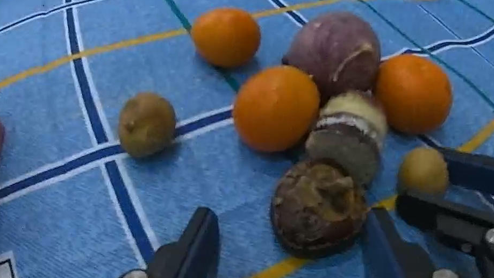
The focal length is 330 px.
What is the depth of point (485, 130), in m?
0.189
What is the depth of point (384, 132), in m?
0.142
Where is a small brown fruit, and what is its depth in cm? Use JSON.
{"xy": [145, 121], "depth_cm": 12.7}
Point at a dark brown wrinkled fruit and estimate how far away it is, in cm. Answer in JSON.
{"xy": [319, 209], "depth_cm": 11.5}
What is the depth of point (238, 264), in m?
0.116
